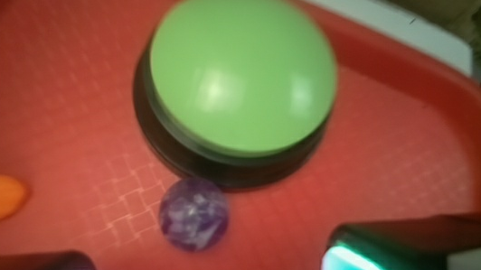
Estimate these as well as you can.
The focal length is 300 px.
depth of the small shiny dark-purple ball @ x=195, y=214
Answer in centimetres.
10.0 cm
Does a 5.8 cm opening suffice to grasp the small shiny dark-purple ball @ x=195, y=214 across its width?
Yes
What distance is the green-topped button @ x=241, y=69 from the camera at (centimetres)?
10.4 cm
